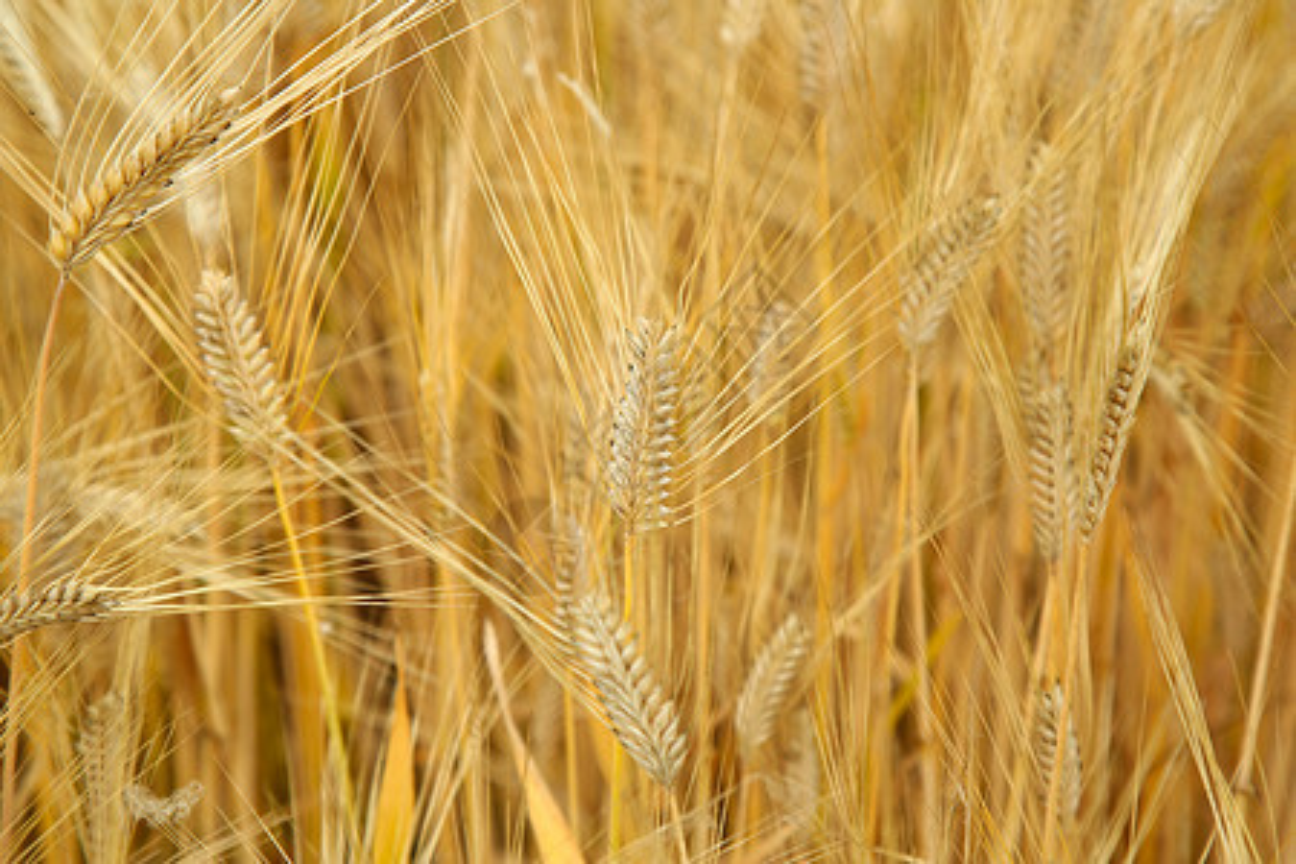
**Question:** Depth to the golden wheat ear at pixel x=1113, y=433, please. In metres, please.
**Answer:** The range from the camera to the golden wheat ear at pixel x=1113, y=433 is 0.52m.

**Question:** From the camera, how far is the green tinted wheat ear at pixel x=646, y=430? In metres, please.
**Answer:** The green tinted wheat ear at pixel x=646, y=430 is at a depth of 0.49m.

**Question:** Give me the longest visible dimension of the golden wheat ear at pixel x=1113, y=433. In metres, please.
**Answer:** The actual length of the golden wheat ear at pixel x=1113, y=433 is close to 0.06m.

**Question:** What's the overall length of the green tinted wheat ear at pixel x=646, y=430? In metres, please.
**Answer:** The overall length of the green tinted wheat ear at pixel x=646, y=430 works out to 0.06m.

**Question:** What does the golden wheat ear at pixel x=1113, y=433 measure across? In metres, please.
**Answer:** The breadth of the golden wheat ear at pixel x=1113, y=433 is about 0.01m.

